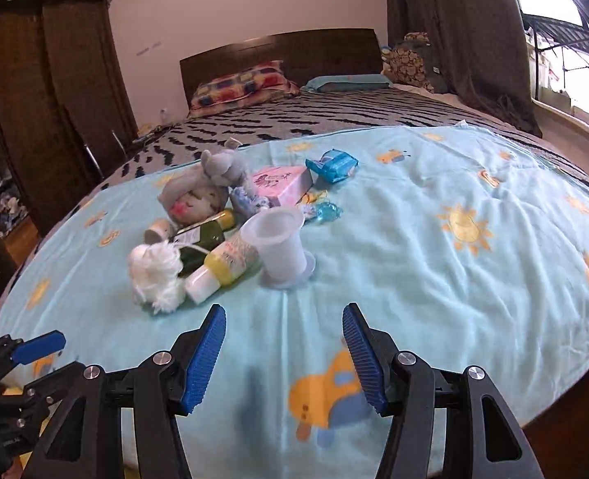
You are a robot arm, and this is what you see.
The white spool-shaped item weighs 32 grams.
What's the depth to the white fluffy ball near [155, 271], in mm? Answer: Looks like 166 millimetres.
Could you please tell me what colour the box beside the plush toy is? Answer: Pink
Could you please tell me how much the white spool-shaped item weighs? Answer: The white spool-shaped item weighs 32 grams.
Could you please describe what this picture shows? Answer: A gripper with black and blue fingers is in front of a bed, where a small pile of objects, including a grey plush toy, a pink box and a white spool-shaped item, sits on a patterned blanket.
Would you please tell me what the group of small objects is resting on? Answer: The objects are resting on a light blue patterned blanket spread over a bed.
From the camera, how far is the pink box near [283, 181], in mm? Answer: It's 284 millimetres away.
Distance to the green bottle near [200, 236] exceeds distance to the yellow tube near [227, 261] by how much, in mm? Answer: About 31 millimetres.
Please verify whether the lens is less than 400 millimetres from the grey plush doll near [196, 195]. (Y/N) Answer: Y.
